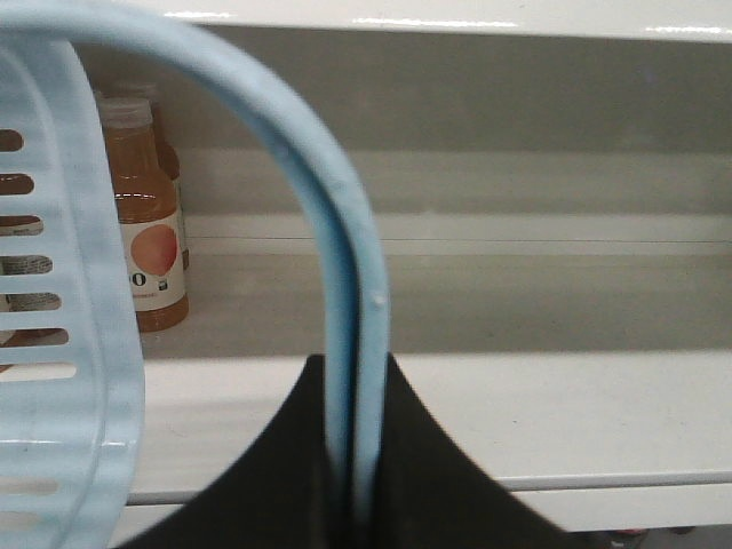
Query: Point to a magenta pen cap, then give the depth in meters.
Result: There isn't a magenta pen cap in this view.
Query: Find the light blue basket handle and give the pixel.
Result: column 344, row 251
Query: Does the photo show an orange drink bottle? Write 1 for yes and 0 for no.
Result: 1
